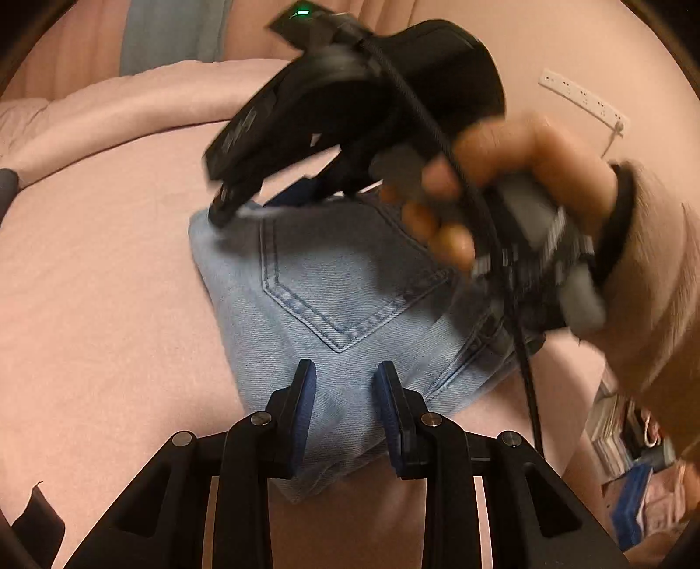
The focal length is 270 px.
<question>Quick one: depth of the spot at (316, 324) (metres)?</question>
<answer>approximately 0.15 m</answer>
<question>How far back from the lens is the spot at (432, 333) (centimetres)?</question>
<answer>approximately 15 cm</answer>
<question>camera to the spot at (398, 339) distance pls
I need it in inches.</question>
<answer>approximately 6 in</answer>
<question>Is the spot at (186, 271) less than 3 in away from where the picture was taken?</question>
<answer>no</answer>
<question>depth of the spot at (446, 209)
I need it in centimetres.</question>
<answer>approximately 9 cm</answer>
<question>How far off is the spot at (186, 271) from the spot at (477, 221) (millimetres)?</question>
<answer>approximately 173 mm</answer>
